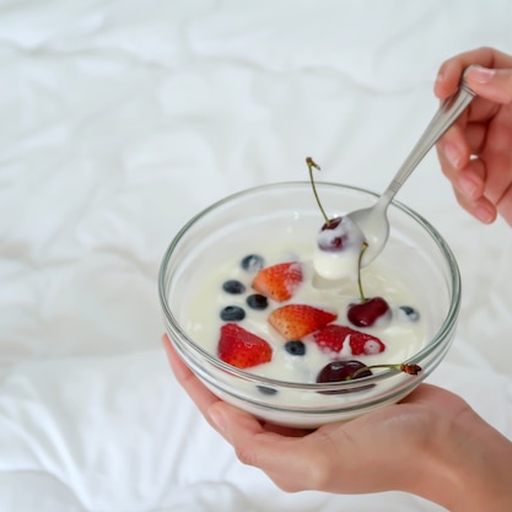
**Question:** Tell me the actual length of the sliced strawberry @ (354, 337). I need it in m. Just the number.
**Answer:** 0.036

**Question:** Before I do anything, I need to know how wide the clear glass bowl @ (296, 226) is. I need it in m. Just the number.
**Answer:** 0.160

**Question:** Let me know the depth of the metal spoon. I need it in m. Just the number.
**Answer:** 0.762

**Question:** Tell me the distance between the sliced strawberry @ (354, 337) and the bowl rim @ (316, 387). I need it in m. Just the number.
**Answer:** 0.055

